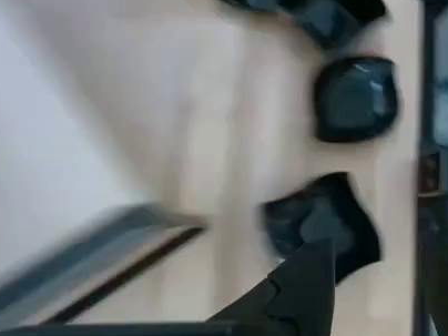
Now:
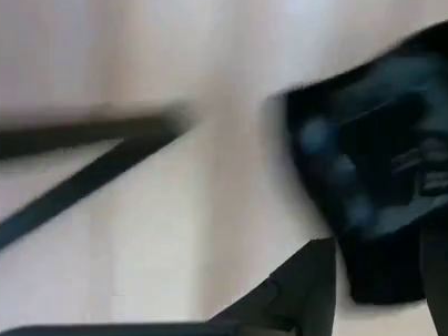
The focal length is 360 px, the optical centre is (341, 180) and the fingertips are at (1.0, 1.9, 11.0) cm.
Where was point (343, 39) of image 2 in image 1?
[284, 175]
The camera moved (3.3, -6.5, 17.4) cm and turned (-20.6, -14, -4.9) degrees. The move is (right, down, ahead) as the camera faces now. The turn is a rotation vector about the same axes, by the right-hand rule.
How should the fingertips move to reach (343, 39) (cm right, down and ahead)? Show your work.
Match in image 1: (284, 175)
Lens distortion: small
Corrected for the turn = (284, 175) rotated by (20.6, 14, 4.9) degrees = (379, 38)
Shift in x = 379 - 343 = 36 px
Pixels from centre = 379 - 341 = 38 px
Depth = (focal length * move right - pixels from centre * move ahead) / shift = (360 * 3.3 - 38 * 17.4) / 36 = (1188 - 661.2) / 36 = 526.8 / 36 = 14.6 cm
Right of the camera = (x - centre x) * depth / focal length = (343 - 341) * 14.6 / 360 = 0.1 cm
Down from the camera = (y - centre y) * depth / focal length = (39 - 180) * 14.6 / 360 = -5.7 cm
From the fingertips = (right, down, depth) - fingertips = (0.1, -5.7, 14.6) - (1.0, 1.9, 11.0) = (-0.9, -7.6, 3.6) cm
Is that point where the fingertips would close? no
